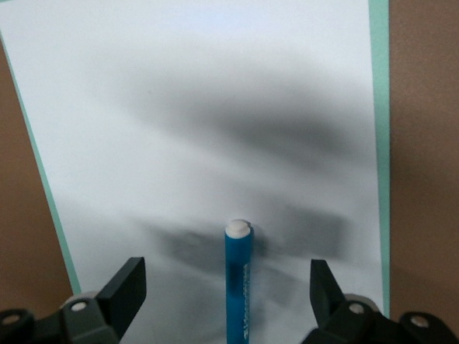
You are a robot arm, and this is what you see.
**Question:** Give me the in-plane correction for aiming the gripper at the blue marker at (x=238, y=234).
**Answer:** 0.4 cm right, 1.3 cm up

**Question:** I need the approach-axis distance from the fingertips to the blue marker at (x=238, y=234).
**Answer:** 1.6 cm

